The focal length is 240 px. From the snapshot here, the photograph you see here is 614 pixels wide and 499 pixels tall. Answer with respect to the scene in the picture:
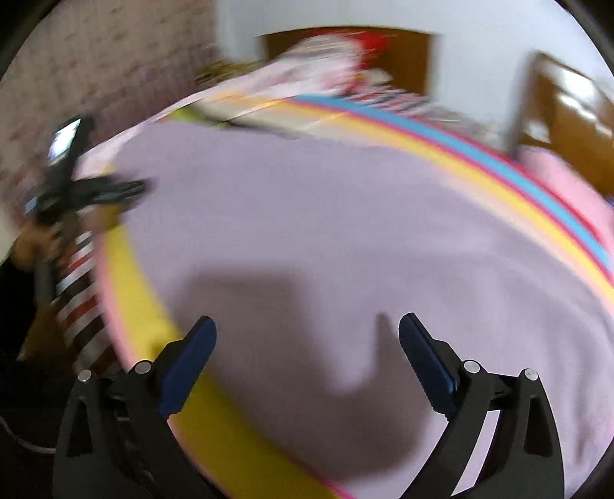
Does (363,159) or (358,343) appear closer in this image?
(358,343)

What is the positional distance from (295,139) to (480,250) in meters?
0.242

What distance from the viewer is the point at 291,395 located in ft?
0.376

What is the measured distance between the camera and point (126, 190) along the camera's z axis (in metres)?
0.189

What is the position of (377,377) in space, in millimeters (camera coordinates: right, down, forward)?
(38, 67, 114)

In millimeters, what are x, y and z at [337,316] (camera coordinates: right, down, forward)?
(17, 36, 135)

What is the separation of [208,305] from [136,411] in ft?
0.358

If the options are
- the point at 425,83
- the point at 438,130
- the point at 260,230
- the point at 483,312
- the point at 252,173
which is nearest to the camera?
the point at 483,312

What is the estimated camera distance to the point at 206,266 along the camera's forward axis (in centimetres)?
16.7

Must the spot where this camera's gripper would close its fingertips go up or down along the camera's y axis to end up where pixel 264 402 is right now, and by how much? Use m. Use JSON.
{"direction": "down", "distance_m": 0.047}

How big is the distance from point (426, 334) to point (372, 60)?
5.000 ft

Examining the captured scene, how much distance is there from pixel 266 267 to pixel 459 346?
0.135 metres

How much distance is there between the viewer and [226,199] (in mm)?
212

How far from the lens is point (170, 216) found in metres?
0.208

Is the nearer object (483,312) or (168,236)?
(483,312)

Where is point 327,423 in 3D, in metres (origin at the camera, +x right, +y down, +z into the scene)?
(0.010, 0.091, 0.105)

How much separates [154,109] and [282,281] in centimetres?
221.0

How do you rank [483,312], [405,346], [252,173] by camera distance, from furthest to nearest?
[252,173] > [483,312] > [405,346]

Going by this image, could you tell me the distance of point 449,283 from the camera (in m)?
0.139

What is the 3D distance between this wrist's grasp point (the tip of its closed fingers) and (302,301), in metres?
0.018

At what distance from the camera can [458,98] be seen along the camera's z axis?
38.70 inches

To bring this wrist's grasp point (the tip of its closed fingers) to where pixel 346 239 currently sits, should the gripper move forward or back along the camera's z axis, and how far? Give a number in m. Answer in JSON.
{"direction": "forward", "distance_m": 0.041}

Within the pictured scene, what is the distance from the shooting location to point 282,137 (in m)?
0.284

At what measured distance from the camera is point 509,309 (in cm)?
11.9

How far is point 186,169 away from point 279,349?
25.4 centimetres

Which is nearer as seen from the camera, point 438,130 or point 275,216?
point 275,216

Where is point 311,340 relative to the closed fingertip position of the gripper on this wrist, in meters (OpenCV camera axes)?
(0.001, 0.013, 0.001)
